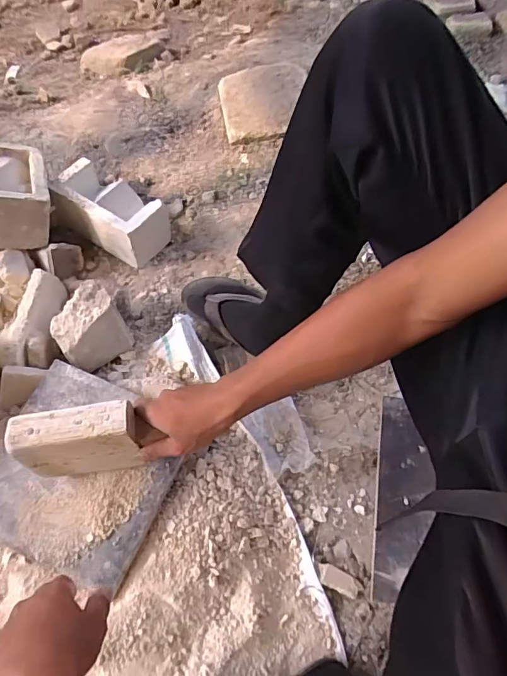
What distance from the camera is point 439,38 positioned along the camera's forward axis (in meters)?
0.374

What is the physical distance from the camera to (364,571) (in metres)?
0.632

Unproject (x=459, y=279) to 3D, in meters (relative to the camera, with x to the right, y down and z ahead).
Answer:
(0.161, -0.046, 0.362)

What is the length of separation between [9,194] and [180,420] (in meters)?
0.503

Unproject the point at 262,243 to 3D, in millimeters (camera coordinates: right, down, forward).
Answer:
(11, -116, 571)

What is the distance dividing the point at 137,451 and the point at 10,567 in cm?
21.9

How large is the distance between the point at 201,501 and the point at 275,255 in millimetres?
345

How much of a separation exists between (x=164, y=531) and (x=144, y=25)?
1743 millimetres

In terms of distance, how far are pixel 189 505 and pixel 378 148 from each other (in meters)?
0.490

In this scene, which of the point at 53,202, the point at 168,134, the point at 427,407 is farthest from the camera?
the point at 168,134

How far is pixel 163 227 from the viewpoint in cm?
90.4

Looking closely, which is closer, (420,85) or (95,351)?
(420,85)

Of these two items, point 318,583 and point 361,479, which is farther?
point 361,479

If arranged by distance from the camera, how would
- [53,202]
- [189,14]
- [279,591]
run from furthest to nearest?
[189,14] > [53,202] > [279,591]

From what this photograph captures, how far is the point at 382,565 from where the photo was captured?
53.0cm

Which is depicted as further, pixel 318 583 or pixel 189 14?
pixel 189 14

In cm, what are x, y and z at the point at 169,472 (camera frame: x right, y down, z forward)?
(-11.4, 18.2, 62.8)

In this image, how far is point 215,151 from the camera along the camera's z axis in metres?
0.993

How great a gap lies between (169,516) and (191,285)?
0.392 m

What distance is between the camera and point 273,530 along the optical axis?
0.643 m

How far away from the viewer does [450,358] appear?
470 mm

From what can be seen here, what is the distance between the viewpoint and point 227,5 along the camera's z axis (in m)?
1.649

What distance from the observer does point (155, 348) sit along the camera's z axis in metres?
0.784
